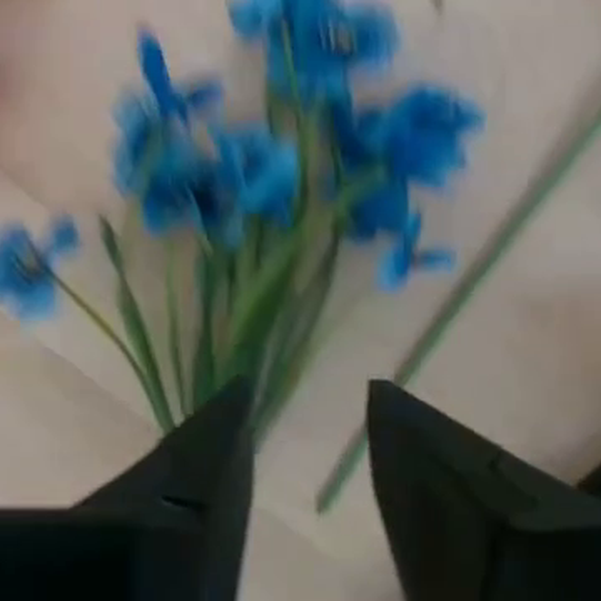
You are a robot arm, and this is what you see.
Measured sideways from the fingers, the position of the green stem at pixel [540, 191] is 9.9 cm to the right.
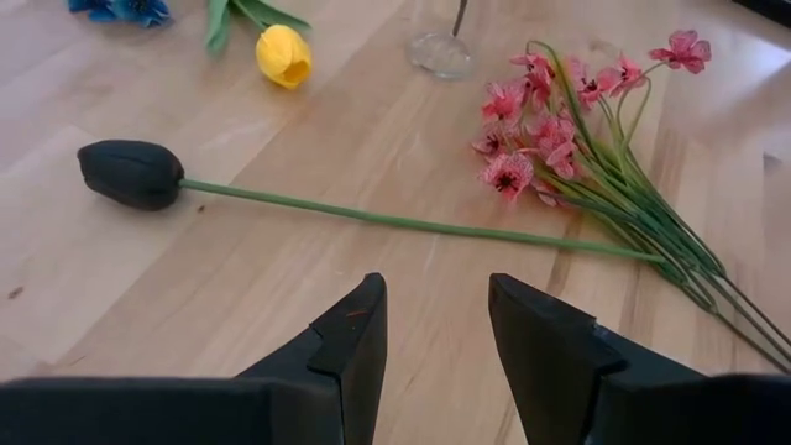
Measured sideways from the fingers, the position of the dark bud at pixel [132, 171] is 13.8 cm to the left.
